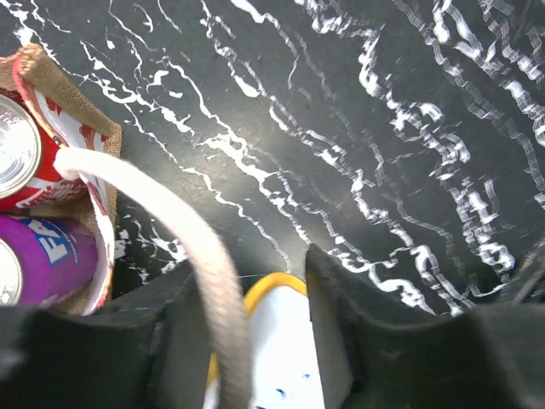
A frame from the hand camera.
Sideways distance, fingertips to the purple soda can located at <48, 255> (cm)?
left: 11.8 cm

From the wrist camera, does the red Coca-Cola can located at <31, 182> show up left or right of the gripper?
left

Along the direction of approach, how far does the red Coca-Cola can located at <31, 182> lie ahead of the tips (cm)?
~3.9 cm

I need the approach-axis distance from the fingertips to the purple soda can located at <48, 255>. I need it in cm.
~1.4 cm

